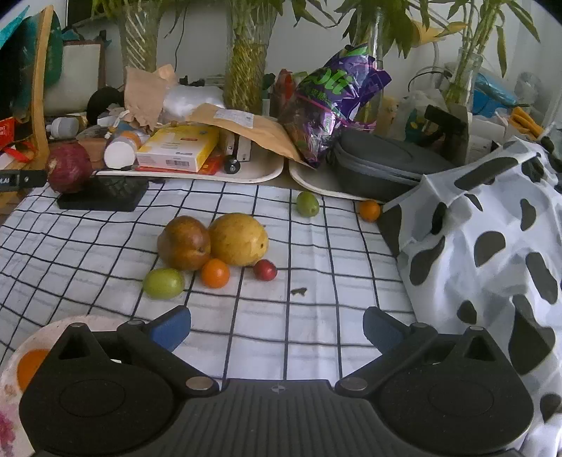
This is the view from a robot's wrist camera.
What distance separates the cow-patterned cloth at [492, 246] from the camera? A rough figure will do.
221 millimeters
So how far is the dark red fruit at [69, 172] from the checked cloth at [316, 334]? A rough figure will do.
367 millimeters
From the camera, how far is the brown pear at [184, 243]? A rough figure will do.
212 millimeters
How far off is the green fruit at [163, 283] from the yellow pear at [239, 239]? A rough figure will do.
78 millimeters
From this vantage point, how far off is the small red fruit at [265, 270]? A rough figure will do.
244 millimeters
